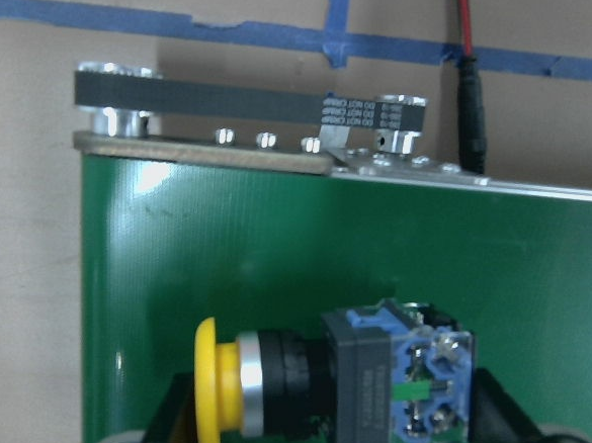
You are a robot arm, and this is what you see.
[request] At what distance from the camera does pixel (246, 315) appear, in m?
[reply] 0.157
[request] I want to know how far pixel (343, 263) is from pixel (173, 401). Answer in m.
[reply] 0.067
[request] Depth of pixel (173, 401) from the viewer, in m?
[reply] 0.130
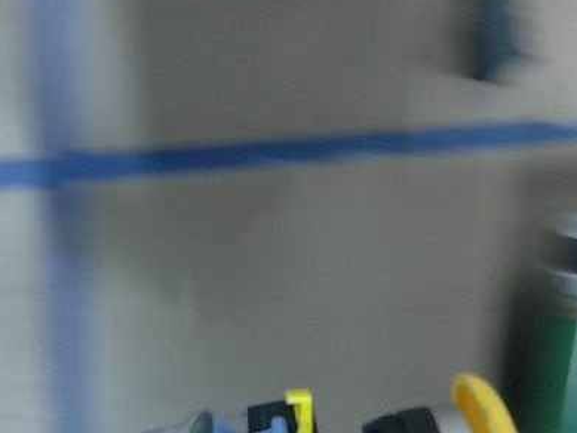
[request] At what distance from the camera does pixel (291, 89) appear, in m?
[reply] 0.236
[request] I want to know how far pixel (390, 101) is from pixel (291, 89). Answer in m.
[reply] 0.037
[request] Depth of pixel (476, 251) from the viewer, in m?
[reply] 0.270
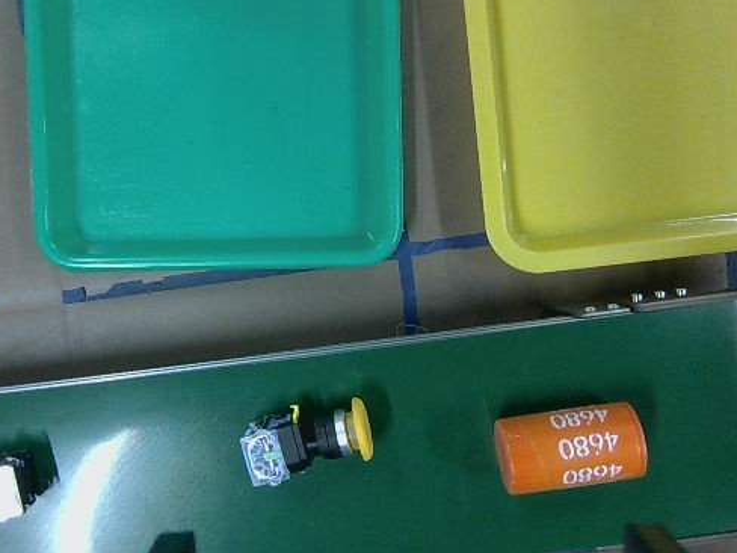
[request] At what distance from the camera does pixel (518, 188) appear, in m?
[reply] 0.506
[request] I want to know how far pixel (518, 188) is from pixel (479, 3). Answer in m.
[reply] 0.127
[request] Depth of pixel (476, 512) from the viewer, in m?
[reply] 0.449
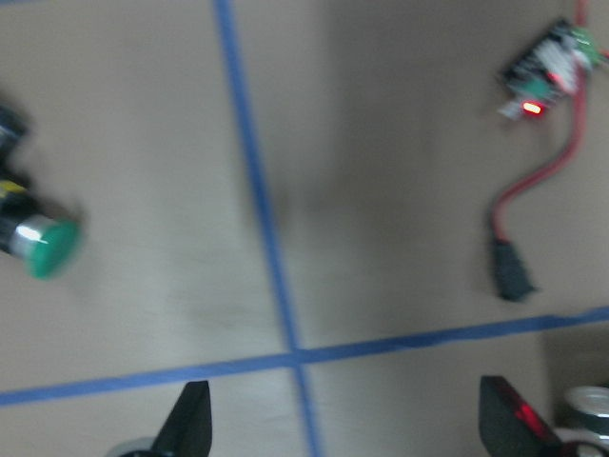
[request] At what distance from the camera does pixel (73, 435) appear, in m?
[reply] 0.299
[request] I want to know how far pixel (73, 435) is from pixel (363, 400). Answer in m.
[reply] 0.198
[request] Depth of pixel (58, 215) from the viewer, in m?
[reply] 0.275
